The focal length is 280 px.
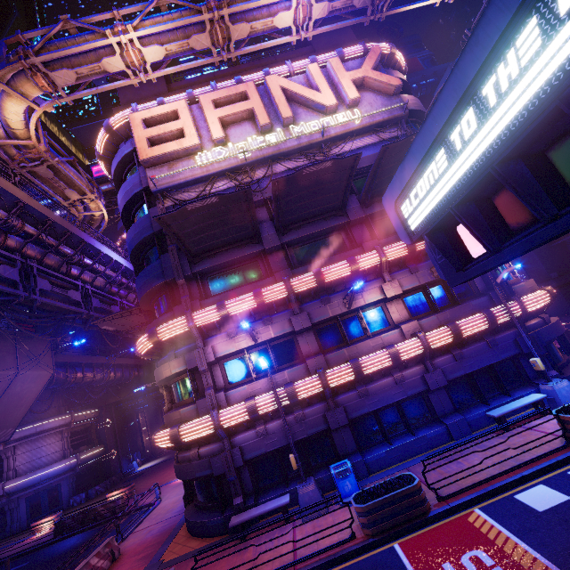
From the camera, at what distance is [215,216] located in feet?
42.2

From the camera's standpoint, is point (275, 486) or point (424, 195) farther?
point (275, 486)

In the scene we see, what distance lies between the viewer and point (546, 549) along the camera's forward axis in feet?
20.8

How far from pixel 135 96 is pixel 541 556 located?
29795 mm

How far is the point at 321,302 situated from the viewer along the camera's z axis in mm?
14633

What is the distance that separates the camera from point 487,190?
2590 millimetres

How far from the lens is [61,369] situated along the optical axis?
2412cm

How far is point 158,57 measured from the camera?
16.1 meters

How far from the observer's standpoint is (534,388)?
43.9 feet

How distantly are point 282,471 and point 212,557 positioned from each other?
380 centimetres

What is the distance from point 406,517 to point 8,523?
3836cm

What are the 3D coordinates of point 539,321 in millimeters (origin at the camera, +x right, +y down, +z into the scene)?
(12916, 1877, 14477)

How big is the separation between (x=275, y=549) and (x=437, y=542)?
5.24 m

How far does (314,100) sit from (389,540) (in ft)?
64.6

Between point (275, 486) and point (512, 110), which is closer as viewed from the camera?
point (512, 110)

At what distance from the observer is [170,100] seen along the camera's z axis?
1752 centimetres

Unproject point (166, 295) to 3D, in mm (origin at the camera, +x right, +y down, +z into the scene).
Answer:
(-6551, 569, 15820)

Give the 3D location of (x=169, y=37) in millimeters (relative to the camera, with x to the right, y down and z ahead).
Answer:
(-6481, -13889, 16016)

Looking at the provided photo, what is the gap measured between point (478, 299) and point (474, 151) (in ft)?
48.0

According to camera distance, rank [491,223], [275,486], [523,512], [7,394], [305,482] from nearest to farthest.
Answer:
1. [491,223]
2. [523,512]
3. [305,482]
4. [275,486]
5. [7,394]

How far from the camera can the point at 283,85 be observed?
54.3 feet

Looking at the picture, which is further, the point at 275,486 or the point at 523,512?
the point at 275,486

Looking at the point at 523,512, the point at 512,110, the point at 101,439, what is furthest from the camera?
the point at 101,439
